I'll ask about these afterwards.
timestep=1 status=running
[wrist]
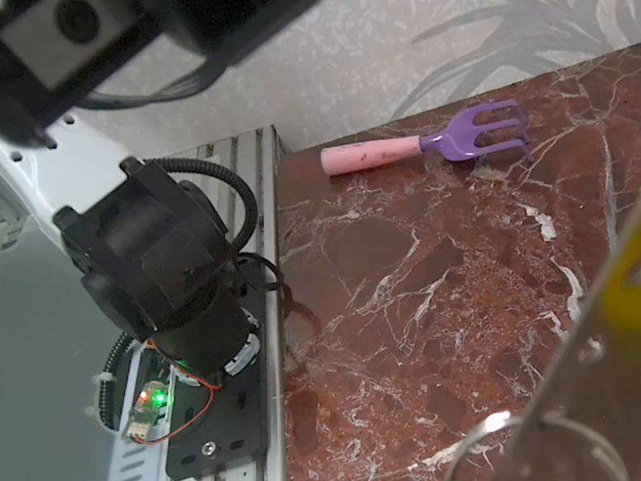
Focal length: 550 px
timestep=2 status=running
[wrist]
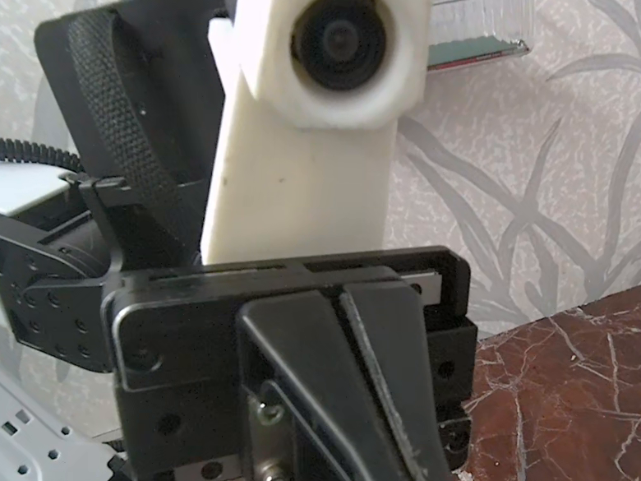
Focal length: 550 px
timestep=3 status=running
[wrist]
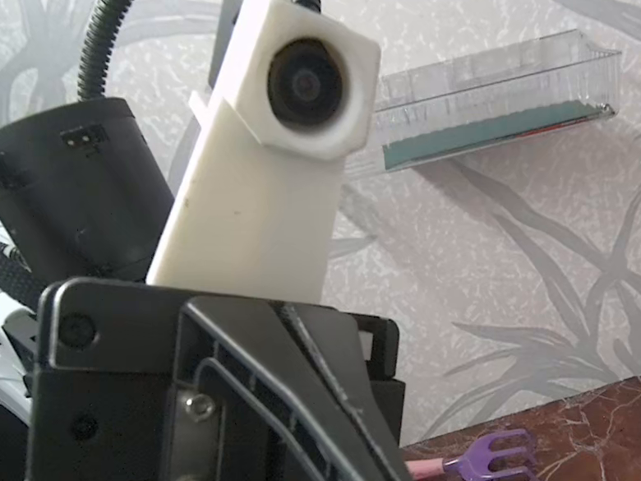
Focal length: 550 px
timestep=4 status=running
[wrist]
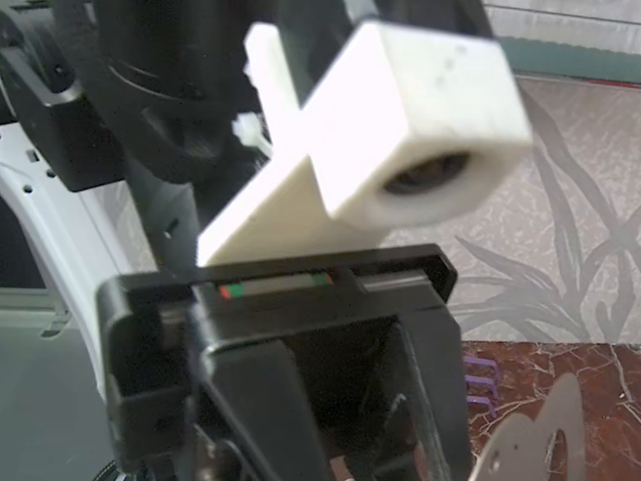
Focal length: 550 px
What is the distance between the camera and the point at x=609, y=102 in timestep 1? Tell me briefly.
Close to 0.54 meters.
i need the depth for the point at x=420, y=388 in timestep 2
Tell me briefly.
Depth: 0.12 meters.
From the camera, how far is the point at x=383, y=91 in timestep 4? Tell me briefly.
It's about 0.09 meters away.
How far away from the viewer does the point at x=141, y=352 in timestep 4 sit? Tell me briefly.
It's 0.15 meters away.
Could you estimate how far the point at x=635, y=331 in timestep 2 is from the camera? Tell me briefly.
Its depth is about 0.61 meters.
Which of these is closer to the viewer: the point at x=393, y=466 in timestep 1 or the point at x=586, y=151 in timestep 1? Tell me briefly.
Should be the point at x=393, y=466 in timestep 1.
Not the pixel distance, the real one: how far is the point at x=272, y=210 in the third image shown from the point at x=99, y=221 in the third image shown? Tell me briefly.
Around 0.08 meters, point to point.
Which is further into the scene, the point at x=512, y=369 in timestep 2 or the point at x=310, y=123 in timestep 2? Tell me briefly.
The point at x=512, y=369 in timestep 2, it's more distant.
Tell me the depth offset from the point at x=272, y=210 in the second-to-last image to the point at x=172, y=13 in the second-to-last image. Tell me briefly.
by 0.50 meters
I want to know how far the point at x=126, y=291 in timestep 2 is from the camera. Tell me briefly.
Approximately 0.15 meters.
